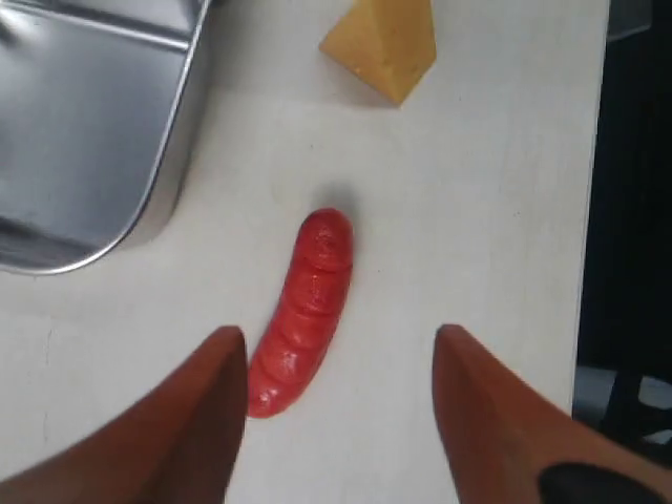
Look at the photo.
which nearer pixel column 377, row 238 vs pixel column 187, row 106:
pixel column 187, row 106
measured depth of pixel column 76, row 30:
25.8 centimetres
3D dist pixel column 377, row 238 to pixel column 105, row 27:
16.9 centimetres
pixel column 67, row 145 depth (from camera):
25.2 centimetres
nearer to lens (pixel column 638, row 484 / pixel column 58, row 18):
pixel column 638, row 484
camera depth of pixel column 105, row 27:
25.6 centimetres
